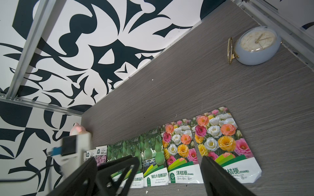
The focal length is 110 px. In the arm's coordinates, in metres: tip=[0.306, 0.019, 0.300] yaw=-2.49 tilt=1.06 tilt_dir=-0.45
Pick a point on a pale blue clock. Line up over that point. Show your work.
Pale blue clock: at (256, 46)
Spot straight below the gripper: (217, 156)
Gap right in the picture ≈ 0.146 m
Gap up in the picture ≈ 0.236 m
Picture right, in the arm's axes = (cos(yaw), sin(yaw)) = (cos(-2.49), sin(-2.49)) = (-0.795, -0.606)
Picture up, in the arm's axes = (-sin(yaw), cos(yaw)) = (0.606, -0.795)
Move = gap right × picture right + gap up × picture up = 0.146 × (-0.795, -0.606) + 0.236 × (0.606, -0.795) = (0.027, -0.276) m
Target = tip + move = (0.306, 0.019) + (0.027, -0.276) = (0.333, -0.257) m
Length of the move = √(0.027² + (-0.276)²) = 0.277 m
Lined up already (within 0.02 m)? 0.277 ≥ 0.02, so no
